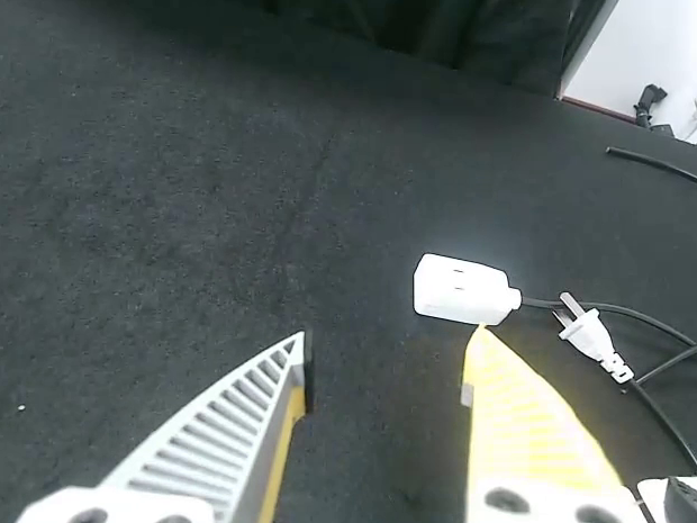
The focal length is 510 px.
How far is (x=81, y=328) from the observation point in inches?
9.28

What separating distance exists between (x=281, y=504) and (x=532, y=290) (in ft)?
0.595

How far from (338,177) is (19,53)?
0.760 feet

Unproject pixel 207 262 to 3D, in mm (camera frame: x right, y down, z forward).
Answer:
(-75, 1, 270)

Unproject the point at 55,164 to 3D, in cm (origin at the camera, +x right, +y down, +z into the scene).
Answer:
(-16.7, -5.5, 28.8)

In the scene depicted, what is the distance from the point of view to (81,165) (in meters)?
0.291

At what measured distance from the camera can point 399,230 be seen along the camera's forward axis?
30.9 cm

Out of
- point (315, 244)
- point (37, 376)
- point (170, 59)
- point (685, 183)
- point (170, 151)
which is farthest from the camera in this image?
point (685, 183)

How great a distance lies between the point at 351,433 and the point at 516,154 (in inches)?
9.56

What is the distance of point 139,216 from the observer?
278 millimetres

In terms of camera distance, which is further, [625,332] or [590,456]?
[625,332]

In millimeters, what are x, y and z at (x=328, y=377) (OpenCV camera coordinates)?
(-9, 55, 245)

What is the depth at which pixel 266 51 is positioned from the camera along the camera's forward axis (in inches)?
15.44

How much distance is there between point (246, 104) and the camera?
351 mm

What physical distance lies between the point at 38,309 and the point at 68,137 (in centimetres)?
11.8

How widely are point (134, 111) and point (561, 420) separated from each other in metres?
0.316

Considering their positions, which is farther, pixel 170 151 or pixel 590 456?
pixel 170 151

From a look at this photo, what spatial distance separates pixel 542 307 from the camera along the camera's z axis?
29.1 centimetres

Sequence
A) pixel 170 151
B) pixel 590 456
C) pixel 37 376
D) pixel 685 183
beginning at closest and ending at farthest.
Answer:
pixel 590 456 → pixel 37 376 → pixel 170 151 → pixel 685 183

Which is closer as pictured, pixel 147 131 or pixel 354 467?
pixel 354 467

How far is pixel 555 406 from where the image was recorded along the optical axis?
9.8 cm

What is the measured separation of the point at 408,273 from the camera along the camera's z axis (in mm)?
291

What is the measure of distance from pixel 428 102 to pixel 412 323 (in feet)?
0.647
